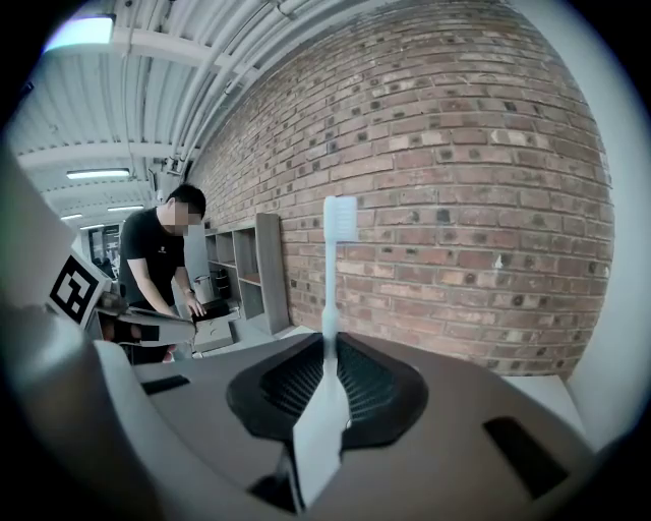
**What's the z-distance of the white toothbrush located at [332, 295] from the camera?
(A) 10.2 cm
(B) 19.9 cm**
(A)

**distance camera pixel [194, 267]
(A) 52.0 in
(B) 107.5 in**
(A)

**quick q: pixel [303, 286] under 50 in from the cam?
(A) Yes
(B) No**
(A)

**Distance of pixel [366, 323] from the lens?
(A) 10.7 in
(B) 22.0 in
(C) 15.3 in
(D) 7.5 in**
(B)

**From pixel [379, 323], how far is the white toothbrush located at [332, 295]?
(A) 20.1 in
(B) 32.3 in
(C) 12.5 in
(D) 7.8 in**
(A)

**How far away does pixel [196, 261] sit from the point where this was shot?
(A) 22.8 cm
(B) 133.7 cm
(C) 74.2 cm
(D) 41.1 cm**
(B)

